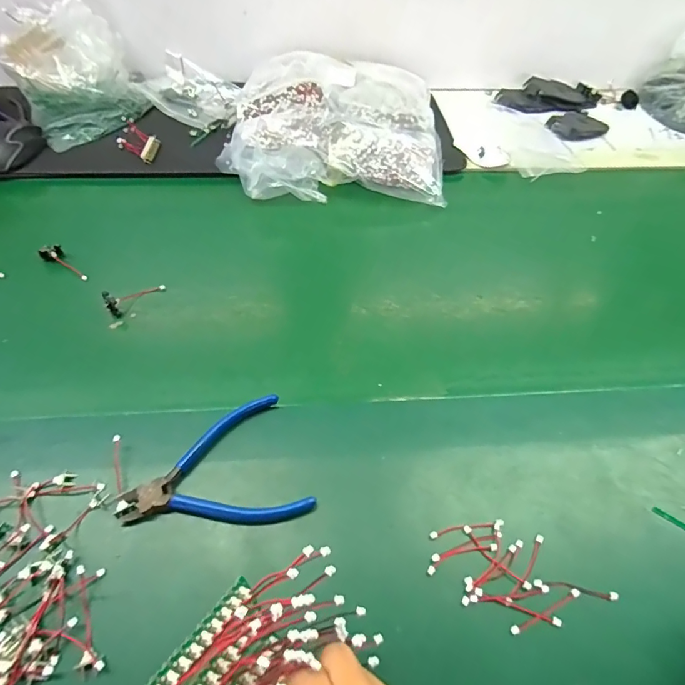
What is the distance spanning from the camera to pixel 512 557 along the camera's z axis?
0.33 meters

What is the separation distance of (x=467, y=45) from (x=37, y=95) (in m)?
0.74

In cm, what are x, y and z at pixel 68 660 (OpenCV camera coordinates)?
(-17.6, 20.5, 28.8)

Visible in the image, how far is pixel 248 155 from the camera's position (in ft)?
1.89

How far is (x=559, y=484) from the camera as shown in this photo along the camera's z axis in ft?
1.21

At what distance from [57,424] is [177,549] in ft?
0.50

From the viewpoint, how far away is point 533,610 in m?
0.31

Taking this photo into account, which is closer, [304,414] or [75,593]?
[75,593]

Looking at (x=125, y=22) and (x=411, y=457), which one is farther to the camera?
(x=125, y=22)

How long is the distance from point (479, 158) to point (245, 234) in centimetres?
37.3

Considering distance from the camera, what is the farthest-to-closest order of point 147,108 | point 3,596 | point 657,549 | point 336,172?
1. point 147,108
2. point 336,172
3. point 657,549
4. point 3,596

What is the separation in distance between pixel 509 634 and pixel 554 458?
14.3 centimetres

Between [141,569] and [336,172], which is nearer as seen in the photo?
[141,569]

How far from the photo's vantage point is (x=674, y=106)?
80.2 cm

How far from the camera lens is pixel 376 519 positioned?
0.34 metres

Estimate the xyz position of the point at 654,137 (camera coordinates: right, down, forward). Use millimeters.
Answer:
(536, -353, 769)

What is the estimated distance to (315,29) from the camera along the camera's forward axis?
0.79 meters

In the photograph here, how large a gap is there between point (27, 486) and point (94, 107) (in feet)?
2.00

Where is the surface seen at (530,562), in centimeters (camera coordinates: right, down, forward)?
(13.8, 16.1, 32.8)

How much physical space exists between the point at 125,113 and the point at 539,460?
768mm

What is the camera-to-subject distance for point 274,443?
0.38 m

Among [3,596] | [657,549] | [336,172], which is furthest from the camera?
[336,172]

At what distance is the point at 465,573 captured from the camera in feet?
1.06
